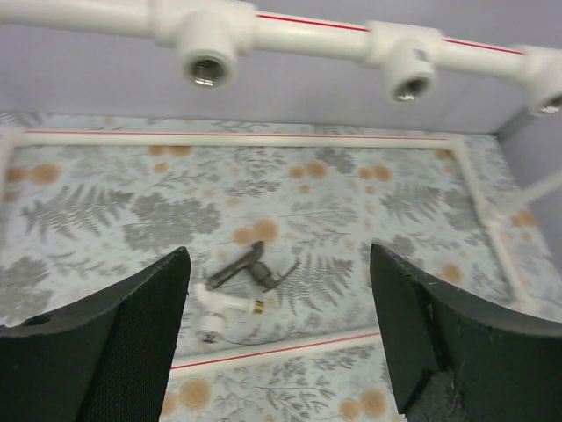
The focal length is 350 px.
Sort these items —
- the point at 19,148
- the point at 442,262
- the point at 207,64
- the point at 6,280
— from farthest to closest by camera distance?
the point at 442,262 → the point at 19,148 → the point at 6,280 → the point at 207,64

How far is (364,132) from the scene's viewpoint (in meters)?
0.766

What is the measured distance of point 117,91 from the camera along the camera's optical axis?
1.893 ft

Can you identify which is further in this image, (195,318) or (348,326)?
(348,326)

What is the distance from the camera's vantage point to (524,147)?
0.845m

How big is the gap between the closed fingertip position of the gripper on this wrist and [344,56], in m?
0.180

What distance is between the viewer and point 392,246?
2.118 ft

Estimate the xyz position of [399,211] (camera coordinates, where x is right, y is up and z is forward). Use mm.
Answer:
(227, 1, 687)

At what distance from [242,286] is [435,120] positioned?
0.595 m

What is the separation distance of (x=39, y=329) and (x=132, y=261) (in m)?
0.488

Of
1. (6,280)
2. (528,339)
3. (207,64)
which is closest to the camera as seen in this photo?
(528,339)

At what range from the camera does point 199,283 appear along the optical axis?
509 millimetres

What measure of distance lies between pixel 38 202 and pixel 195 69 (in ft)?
1.485

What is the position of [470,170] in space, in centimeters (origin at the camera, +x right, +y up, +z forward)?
(41.5, 9.4, 77.2)

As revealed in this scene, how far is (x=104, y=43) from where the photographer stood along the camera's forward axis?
498 mm

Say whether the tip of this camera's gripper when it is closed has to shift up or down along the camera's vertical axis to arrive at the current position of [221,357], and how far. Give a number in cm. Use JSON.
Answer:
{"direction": "down", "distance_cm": 17.9}

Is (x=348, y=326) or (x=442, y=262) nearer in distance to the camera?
(x=348, y=326)

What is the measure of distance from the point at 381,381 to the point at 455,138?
23.05 inches

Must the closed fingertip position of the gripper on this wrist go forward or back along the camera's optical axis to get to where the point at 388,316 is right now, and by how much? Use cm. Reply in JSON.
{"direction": "back", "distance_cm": 2.5}

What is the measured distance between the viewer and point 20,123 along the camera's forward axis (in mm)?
571

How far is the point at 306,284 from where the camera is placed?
571 mm

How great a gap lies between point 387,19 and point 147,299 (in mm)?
589

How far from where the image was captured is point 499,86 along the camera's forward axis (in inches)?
28.85

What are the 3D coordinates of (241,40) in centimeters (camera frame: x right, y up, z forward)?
(-2.9, 11.2, 22.3)

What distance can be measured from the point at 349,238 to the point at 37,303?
48.9cm

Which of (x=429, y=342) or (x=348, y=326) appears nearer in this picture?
(x=429, y=342)

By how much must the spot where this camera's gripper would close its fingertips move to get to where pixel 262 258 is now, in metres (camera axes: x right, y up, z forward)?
(-0.037, -0.058, 0.422)
